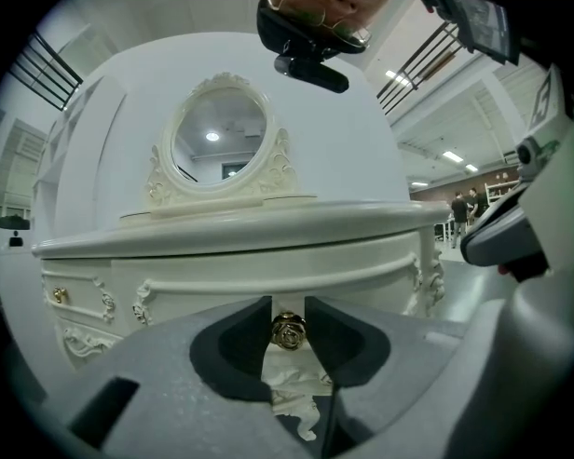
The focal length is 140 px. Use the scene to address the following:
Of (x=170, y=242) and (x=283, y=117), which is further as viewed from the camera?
(x=283, y=117)

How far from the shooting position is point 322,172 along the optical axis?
0.591 m

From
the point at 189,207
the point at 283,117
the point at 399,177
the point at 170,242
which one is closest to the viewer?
the point at 170,242

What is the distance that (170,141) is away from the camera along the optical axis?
484 mm

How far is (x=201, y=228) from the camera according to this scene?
4.36 inches

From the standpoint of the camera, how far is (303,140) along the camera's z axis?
58.5 cm

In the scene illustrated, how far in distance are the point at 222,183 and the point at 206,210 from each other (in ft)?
0.485

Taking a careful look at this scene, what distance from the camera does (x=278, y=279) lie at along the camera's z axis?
0.115 m

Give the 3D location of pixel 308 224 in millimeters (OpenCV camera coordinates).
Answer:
(18, -4, 114)

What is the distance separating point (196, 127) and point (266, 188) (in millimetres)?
493

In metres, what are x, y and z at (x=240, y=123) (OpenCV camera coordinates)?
(-0.218, -0.501, 0.556)

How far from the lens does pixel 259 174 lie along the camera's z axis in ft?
1.719

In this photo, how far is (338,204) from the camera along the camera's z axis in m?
0.120

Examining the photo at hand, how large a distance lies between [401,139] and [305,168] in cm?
366.5

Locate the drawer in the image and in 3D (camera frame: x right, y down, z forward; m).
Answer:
[175,290], at (-0.109, 0.059, 0.111)

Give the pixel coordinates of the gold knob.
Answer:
(289, 331)

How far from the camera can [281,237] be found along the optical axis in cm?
11.5

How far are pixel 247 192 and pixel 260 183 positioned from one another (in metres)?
0.060

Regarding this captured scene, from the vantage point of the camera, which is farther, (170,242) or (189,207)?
(189,207)
